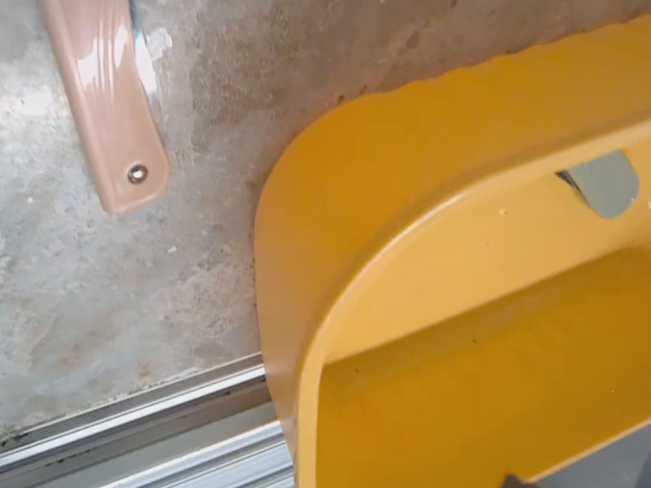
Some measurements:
How far is the spot at (x=3, y=385) from where the picture was taken (cm)?
Answer: about 18.4 cm
depth of the spot at (x=435, y=322)
[cm]
Answer: about 27.0 cm
What distance is the spot at (x=615, y=165) from the camera at (cm)?
Answer: about 24.4 cm
Which is further into the scene, the spot at (x=583, y=283) or the spot at (x=135, y=233)?
Answer: the spot at (x=583, y=283)
What depth would a depth sensor at the camera report for the spot at (x=582, y=340) (cm)?
Answer: about 28.0 cm
Depth reading at the spot at (x=229, y=151) (cm)?
Answer: about 16.9 cm
